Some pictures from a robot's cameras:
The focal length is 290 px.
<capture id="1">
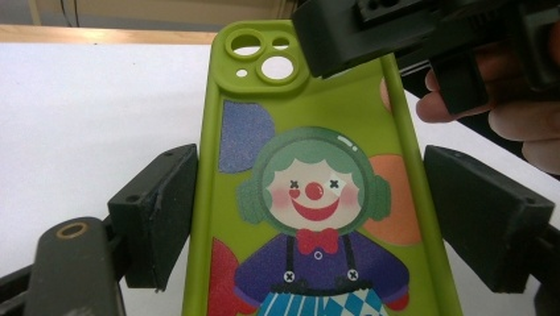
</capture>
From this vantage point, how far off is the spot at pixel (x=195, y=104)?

~27.4 cm.

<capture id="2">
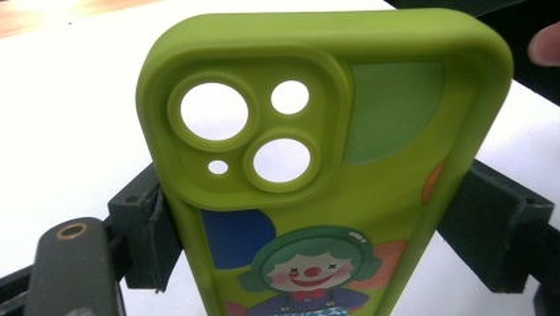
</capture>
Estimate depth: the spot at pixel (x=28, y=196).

~18.8 cm.

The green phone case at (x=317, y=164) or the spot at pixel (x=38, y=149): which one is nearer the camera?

The green phone case at (x=317, y=164).

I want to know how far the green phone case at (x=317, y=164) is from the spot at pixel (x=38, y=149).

~23.5 cm.

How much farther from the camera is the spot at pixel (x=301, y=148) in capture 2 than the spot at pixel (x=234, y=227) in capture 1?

17.0 cm.

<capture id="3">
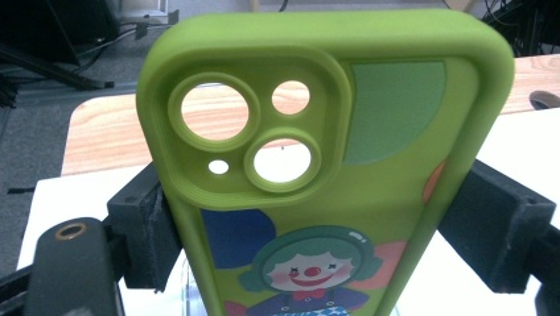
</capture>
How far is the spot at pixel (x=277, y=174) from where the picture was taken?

~25.5 cm.

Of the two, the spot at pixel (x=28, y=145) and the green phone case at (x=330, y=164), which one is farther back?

The spot at pixel (x=28, y=145).

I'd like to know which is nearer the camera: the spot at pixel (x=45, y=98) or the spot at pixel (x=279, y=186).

The spot at pixel (x=279, y=186).

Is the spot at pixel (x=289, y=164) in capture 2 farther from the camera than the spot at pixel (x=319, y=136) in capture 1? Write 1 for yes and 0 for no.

1

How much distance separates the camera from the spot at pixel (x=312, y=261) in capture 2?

~8.5 cm.

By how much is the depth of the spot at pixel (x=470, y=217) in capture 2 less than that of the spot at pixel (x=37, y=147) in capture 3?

101.9 cm.

